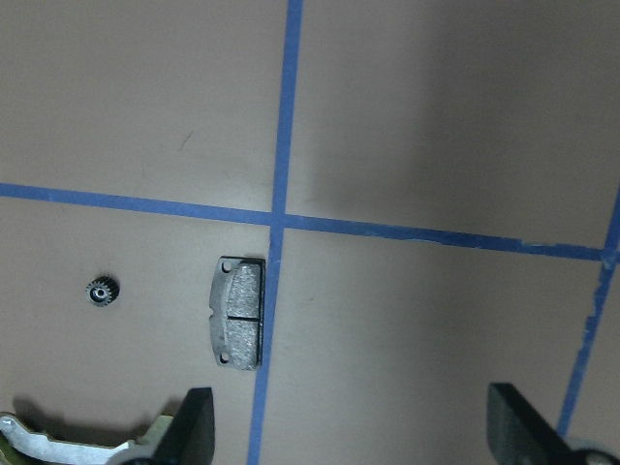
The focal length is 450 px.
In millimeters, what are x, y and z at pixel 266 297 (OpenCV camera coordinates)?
(-35, 48, 340)

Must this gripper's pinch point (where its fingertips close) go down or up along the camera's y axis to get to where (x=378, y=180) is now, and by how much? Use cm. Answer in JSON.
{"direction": "up", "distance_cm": 9.5}

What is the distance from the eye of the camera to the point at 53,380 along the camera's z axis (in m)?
0.368

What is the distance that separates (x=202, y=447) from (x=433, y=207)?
0.772 feet

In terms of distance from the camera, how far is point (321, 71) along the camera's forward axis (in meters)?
0.302

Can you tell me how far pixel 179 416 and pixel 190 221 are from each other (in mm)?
221

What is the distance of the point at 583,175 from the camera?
1.010 ft

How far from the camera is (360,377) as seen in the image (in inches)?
13.85

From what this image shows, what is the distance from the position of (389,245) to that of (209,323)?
5.86 inches

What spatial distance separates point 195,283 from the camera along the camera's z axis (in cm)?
34.2

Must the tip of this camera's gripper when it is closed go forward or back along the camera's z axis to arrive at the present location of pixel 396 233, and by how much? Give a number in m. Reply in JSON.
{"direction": "forward", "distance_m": 0.164}

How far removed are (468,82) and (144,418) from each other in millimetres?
358

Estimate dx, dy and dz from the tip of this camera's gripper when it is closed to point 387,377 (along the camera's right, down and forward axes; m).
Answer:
(0.046, 0.054, 0.190)

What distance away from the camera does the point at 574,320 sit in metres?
0.332

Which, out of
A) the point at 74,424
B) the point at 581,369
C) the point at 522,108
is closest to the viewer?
the point at 522,108

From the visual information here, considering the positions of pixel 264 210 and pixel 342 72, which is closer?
pixel 342 72

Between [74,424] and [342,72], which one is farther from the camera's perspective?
[74,424]

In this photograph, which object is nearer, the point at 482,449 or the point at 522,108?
the point at 522,108

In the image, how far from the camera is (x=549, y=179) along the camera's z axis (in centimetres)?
31.0

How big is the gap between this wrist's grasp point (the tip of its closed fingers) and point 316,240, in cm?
17.7

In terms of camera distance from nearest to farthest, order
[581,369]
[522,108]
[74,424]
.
[522,108] → [581,369] → [74,424]

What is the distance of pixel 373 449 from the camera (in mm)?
366

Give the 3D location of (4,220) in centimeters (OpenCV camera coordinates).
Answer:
(-23.3, -1.1, 33.9)

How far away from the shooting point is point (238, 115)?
0.312 meters

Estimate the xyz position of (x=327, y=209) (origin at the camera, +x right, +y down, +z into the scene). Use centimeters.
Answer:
(1.1, -1.8, 32.3)

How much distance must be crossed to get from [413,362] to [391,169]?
0.150 m

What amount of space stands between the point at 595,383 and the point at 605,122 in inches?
7.66
